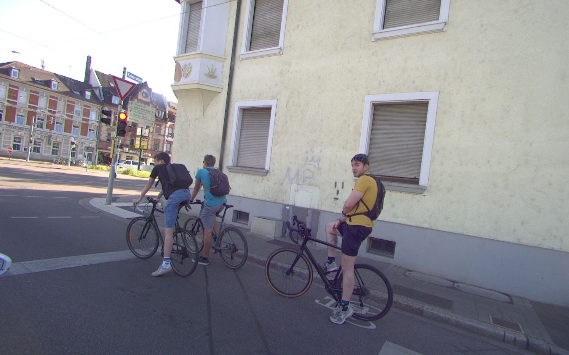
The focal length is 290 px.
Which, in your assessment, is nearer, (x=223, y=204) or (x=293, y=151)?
(x=223, y=204)

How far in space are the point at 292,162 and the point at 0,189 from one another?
34.2ft

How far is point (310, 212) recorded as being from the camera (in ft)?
24.1

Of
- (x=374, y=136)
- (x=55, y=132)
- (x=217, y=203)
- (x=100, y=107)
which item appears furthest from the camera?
(x=100, y=107)

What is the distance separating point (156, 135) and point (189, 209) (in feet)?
219

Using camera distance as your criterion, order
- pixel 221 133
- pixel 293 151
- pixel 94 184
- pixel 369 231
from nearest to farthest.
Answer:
pixel 369 231, pixel 293 151, pixel 221 133, pixel 94 184

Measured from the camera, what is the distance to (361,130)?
269 inches

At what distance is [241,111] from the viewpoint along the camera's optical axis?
29.3 feet

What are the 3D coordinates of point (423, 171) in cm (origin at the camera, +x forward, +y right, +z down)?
(611, 288, -28)

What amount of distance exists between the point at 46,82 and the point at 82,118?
7.15m

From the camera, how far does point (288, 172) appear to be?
307 inches

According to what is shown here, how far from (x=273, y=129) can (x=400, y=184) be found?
12.0ft

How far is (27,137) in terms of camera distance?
1803 inches

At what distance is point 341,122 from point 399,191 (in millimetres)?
2107

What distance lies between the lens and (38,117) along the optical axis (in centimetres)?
4692

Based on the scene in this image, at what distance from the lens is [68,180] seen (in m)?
17.6

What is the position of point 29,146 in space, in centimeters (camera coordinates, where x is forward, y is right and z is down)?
(4223, -3707, -543)

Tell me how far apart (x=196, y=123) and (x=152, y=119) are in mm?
2419

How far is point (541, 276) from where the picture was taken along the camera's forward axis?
500cm

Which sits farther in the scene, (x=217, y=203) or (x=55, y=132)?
(x=55, y=132)

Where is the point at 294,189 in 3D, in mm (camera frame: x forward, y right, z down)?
(7741, 219, 103)

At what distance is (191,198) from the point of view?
4486 millimetres

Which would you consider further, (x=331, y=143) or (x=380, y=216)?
(x=331, y=143)
